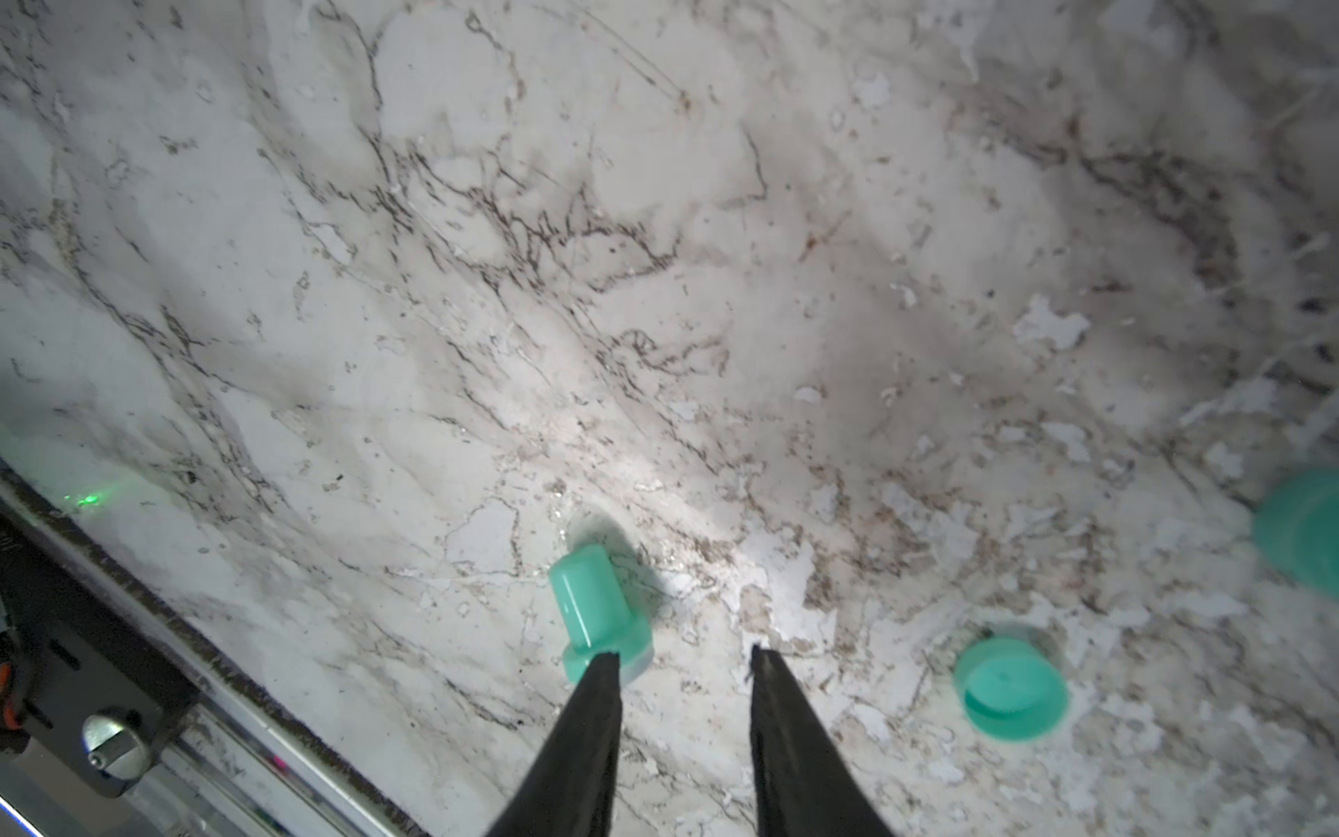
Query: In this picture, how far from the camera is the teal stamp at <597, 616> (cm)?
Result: Its depth is about 13.1 centimetres.
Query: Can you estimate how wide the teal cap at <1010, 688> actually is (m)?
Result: Close to 0.026 metres.
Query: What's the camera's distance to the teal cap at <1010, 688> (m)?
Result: Depth: 0.130 metres.
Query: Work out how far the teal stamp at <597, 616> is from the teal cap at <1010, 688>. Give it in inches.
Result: ~4.6 inches
